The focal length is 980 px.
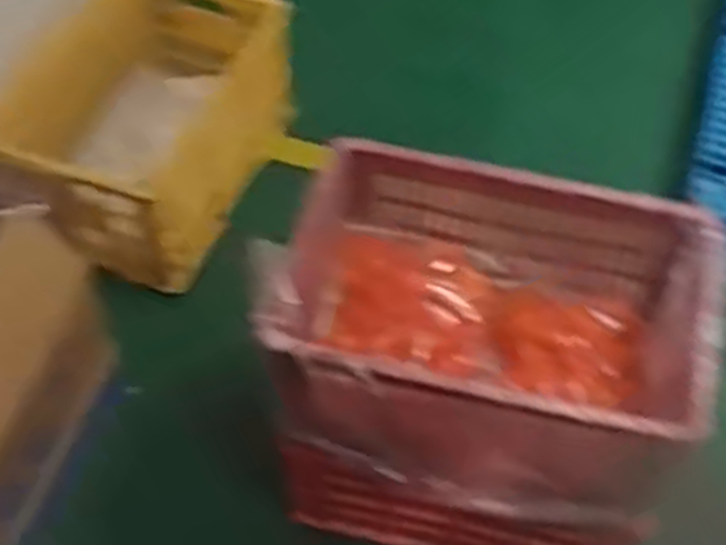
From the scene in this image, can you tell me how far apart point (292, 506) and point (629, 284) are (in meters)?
0.566

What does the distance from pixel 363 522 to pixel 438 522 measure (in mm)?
134

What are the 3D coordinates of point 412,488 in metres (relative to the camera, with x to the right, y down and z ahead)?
(0.062, 0.270, 1.219)

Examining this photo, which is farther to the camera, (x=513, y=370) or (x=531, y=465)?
(x=513, y=370)

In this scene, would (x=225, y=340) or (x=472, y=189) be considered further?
(x=225, y=340)

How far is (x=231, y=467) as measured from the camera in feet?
4.512

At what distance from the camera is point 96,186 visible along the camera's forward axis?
141.9 cm

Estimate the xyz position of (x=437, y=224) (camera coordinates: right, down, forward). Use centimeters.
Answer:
(9.2, -5.9, 121.8)

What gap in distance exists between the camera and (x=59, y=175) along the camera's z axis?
4.613 feet

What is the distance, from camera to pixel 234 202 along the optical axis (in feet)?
5.655

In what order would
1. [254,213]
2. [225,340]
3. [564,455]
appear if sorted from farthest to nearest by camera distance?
[254,213] > [225,340] > [564,455]

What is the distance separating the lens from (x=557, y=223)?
3.874 ft

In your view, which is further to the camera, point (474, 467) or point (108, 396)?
point (108, 396)

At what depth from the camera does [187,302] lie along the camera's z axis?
1.535 metres

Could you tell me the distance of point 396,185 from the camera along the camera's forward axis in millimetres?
1184

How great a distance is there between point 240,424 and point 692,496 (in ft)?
2.829

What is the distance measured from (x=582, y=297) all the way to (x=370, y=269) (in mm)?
280

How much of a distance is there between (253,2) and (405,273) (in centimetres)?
65.9

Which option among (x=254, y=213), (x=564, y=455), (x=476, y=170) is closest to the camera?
(x=564, y=455)

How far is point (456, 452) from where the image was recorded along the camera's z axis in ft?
3.646

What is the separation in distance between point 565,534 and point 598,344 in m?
0.245

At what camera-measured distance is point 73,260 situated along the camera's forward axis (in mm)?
1135

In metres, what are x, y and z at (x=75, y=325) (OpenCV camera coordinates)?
(-0.333, 0.062, 1.160)
